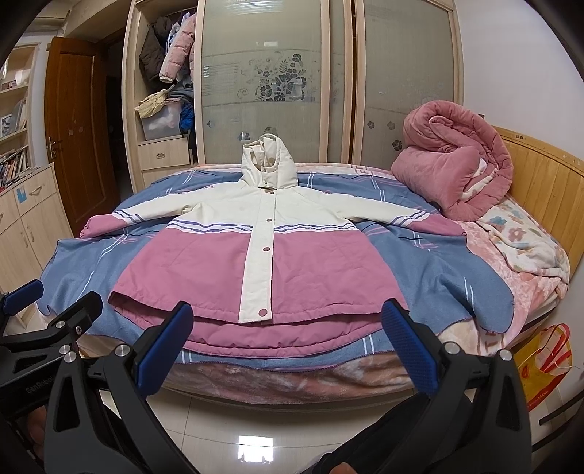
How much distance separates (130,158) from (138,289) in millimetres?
1433

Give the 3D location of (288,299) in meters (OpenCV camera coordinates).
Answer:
(-0.001, 0.108, 0.378)

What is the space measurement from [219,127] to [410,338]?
1473mm

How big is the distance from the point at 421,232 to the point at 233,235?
53.8 centimetres

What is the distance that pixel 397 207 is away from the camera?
0.71 metres

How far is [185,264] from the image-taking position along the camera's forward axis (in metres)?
0.43

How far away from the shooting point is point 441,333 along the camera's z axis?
33.1 cm

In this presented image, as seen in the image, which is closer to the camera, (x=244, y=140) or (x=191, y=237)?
(x=191, y=237)

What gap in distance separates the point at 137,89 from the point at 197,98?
576 mm

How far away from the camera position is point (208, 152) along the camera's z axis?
4.373 ft

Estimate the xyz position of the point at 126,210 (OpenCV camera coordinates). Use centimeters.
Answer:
(-54.5, -9.2, 60.2)

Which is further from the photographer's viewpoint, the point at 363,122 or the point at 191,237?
the point at 363,122

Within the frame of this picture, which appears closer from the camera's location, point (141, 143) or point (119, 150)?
point (141, 143)

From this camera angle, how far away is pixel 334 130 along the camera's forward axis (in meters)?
1.31

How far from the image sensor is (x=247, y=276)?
0.41m

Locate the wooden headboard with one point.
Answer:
(540, 175)

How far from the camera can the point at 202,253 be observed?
18.41 inches

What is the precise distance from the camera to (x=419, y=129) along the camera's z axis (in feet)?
2.84
